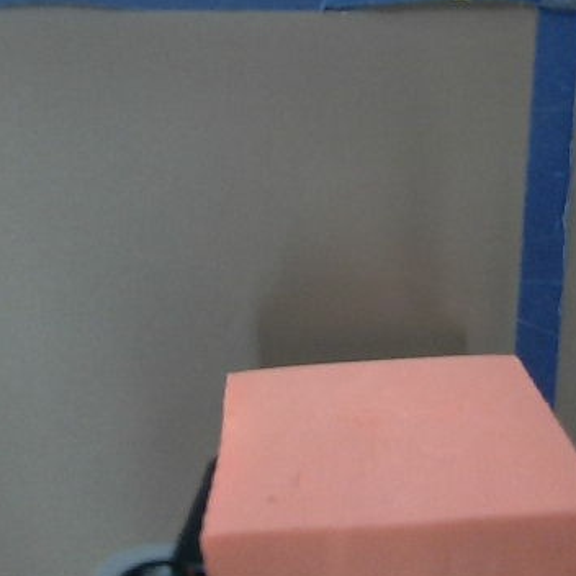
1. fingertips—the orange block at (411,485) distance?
From the fingertips, the distance to the orange block at (411,485) comes to 1.8 in.
